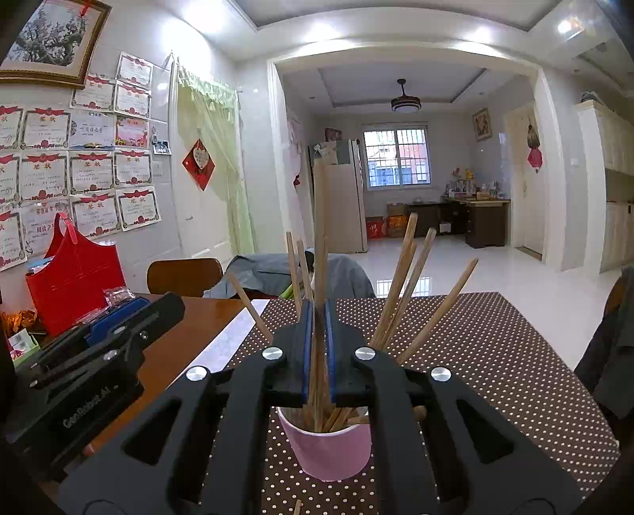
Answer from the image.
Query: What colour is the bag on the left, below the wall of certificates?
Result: The bag is red.
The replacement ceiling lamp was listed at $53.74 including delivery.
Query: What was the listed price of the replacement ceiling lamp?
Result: The listed price was $53.74.
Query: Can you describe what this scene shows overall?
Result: A gripper with dark jaws is closed around a wooden stick standing in a small container with other sticks, on a covered table. Behind it is a bright home interior with certificates on the left wall, a fridge and a barred window. A red bag sits on the left side, and a ceiling lamp hangs in the far room.
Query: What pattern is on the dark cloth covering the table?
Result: White polka dots
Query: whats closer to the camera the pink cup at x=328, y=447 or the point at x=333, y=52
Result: The pink cup at x=328, y=447
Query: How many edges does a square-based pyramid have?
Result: A square-based pyramid has eight edges.
